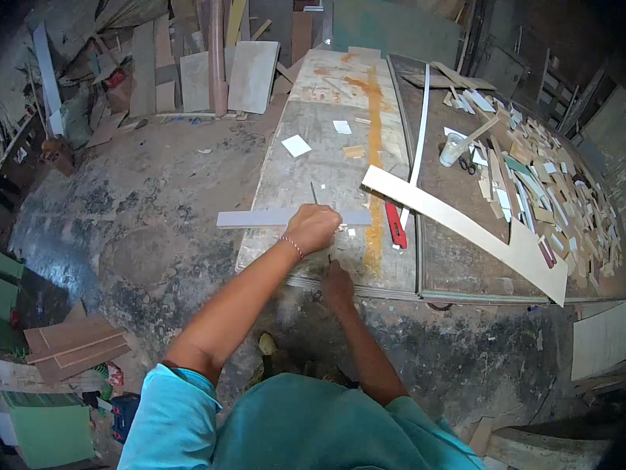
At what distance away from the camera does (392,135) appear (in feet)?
2.438

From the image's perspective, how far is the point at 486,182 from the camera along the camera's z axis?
610mm

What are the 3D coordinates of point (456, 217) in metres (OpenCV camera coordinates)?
(0.384, -0.050, 0.559)

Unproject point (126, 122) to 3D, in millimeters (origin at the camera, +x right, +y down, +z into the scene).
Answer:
(-2106, -1317, 1895)

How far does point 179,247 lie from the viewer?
1.394 metres

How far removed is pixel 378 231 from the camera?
597 mm

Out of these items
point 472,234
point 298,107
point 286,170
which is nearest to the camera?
point 472,234

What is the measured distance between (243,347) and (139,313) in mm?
750

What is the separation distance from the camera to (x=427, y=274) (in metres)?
0.494

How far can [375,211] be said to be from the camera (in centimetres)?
61.8

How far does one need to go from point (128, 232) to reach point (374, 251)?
5.749 ft

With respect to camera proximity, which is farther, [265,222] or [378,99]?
[378,99]

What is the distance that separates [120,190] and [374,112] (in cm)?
205.8

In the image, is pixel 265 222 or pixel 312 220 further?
pixel 265 222

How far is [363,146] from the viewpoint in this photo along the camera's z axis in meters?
0.713

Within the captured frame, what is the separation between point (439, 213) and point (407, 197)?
0.098 metres

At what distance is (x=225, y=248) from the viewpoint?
140.2 cm

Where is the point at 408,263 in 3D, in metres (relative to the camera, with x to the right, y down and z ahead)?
(0.238, 0.070, 0.563)

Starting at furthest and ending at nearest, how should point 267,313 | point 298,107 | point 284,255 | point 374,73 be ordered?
1. point 267,313
2. point 374,73
3. point 298,107
4. point 284,255

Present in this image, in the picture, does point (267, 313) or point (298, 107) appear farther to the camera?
point (267, 313)

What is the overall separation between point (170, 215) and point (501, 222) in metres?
1.835

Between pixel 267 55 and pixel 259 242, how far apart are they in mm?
1851

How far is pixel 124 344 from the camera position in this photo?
107.0 centimetres
